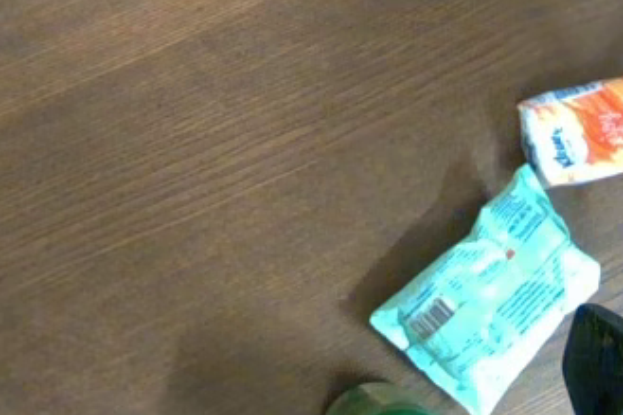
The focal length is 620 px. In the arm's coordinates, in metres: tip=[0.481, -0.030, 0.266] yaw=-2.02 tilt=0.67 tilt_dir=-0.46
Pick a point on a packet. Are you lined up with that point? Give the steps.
Packet: at (468, 321)
Going straight down, the gripper lands at: (260, 282)
Offset right in the image: about 0.115 m
Offset up in the image: about -0.019 m
Image right, in the arm's axes = (cos(yaw), sin(yaw)) = (cos(-2.02), sin(-2.02)) = (-0.434, -0.901)
Image up, in the arm's axes = (-sin(yaw), cos(yaw)) = (0.901, -0.434)
Move = offset right * image right + offset up * image up = 0.115 * (-0.434, -0.901) + (-0.019) * (0.901, -0.434) = (-0.067, -0.095) m
Goal = tip + move = (0.481, -0.030) + (-0.067, -0.095) = (0.414, -0.125) m
Length of the move = sqrt((-0.067)^2 + (-0.095)^2) = 0.116 m
Lined up (within 0.02 m)? 0.116 >= 0.02, so no
